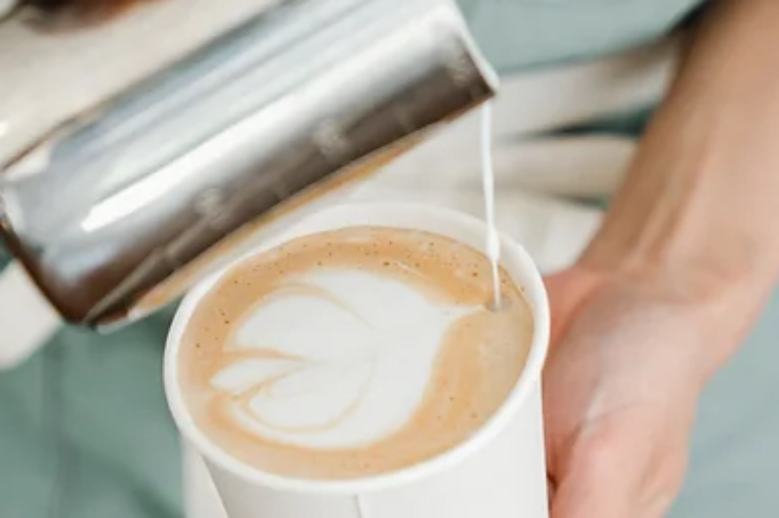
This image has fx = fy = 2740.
Jaw opening for the paper cup rim? Report lengths in centimetres. Tell me briefly. Maybe 8.9 cm.
What distance is there between the paper cup rim @ (396,221) and the stainless steel milk pitcher @ (191,89)? Report lengths in centimetres. Tell me briefly. approx 8.2 cm
Work out how far the stainless steel milk pitcher is from the camera's viewpoint. Report lengths in centimetres. Answer in a sentence. The depth is 58.7 cm.
